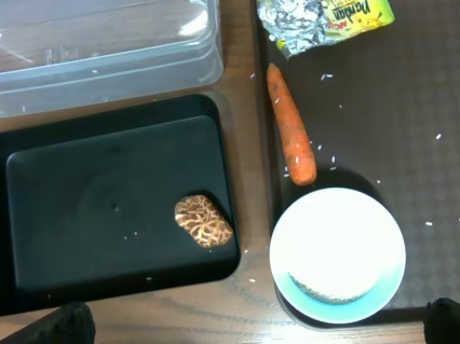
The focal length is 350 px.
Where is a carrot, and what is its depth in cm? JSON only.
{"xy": [298, 154], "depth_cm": 34.5}
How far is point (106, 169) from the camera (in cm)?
38.7
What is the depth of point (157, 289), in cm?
36.6
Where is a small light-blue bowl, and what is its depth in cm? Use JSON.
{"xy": [335, 209], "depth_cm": 33.3}
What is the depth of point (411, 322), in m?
0.34
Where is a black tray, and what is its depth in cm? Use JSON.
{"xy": [80, 181], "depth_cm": 38.8}
